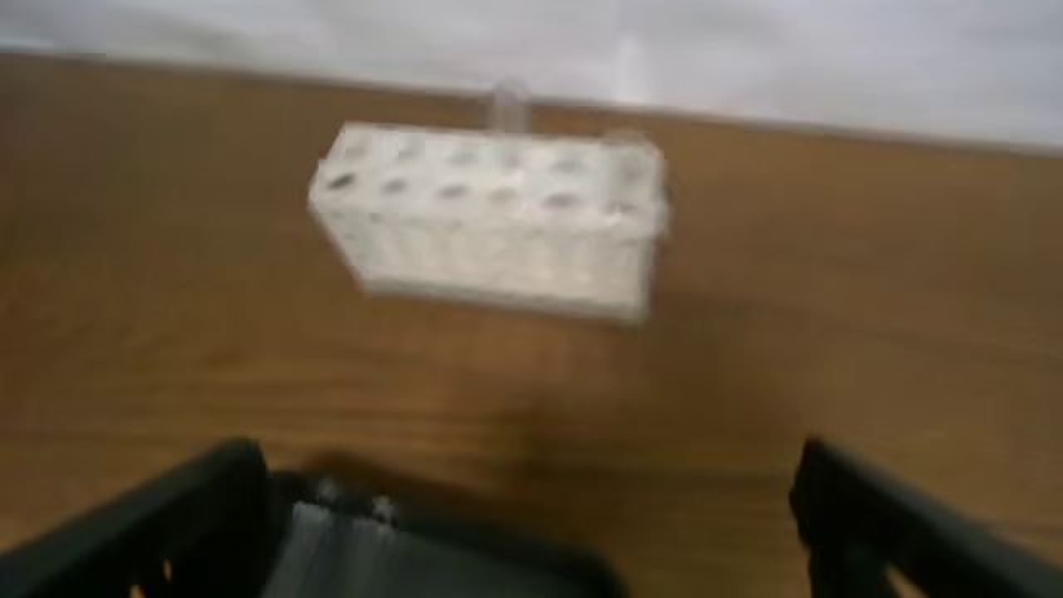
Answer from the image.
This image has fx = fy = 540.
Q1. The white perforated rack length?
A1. About 7.1 inches.

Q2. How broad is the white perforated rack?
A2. About 4.1 inches.

